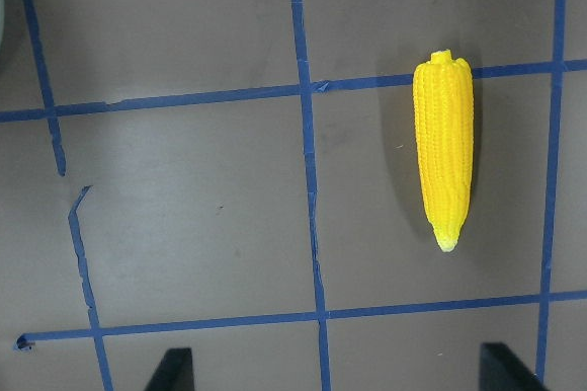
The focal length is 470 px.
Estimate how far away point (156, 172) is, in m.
0.46
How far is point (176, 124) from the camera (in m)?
0.45
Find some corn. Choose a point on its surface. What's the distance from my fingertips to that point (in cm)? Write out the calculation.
Where the fingertips would meet: pixel (333, 356), depth ~ 16.0 cm
Corn: pixel (443, 99), depth ~ 40.0 cm
Forward = object depth - fingertip depth = 40.0 - 16.0 = 24.0 cm
Right of the fingertips ~ 11.2 cm
Down from the fingertips ~ -13.2 cm
Distance = sqrt(forward**2 + right**2 + down**2) = sqrt(24.0**2 + 11.2**2 + (-13.2)**2) = 29.6 cm
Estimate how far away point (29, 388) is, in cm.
53.0
